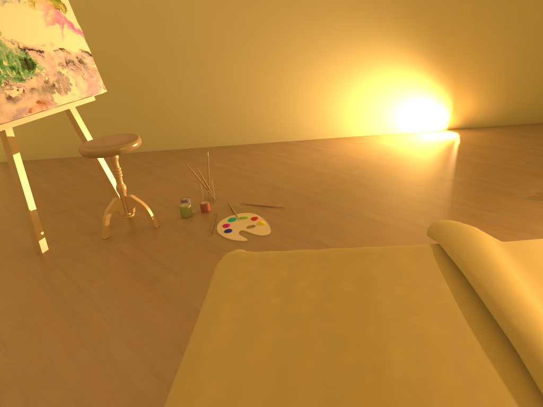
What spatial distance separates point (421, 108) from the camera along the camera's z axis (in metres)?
4.10

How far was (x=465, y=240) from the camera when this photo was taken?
4.56 feet

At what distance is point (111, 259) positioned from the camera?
2.55 meters

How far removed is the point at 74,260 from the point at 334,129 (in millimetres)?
2544

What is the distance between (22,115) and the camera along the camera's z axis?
8.58ft

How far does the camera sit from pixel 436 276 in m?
1.35

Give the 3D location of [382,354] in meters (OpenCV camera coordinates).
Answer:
(0.25, 0.35, 1.08)

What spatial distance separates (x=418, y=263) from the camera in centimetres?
142

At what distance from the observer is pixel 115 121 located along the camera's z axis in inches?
173

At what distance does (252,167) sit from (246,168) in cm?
4

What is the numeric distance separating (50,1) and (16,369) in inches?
88.2

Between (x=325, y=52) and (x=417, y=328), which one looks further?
(x=325, y=52)

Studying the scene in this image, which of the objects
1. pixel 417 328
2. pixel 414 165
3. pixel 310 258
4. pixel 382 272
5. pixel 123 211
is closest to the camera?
pixel 417 328

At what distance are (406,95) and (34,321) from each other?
332cm

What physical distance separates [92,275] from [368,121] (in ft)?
9.02

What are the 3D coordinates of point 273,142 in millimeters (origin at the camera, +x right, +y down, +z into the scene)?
(22, -566, 4346)

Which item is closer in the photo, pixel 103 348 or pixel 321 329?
pixel 321 329

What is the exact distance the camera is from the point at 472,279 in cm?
123

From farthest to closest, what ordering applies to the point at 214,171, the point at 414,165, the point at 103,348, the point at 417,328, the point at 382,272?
the point at 214,171, the point at 414,165, the point at 103,348, the point at 382,272, the point at 417,328

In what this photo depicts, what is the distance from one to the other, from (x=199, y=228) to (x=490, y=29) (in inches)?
113

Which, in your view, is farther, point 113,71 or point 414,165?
point 113,71

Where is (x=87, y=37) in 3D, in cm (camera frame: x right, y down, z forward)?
(-161, -145, 412)

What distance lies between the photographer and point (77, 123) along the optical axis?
3.05 m
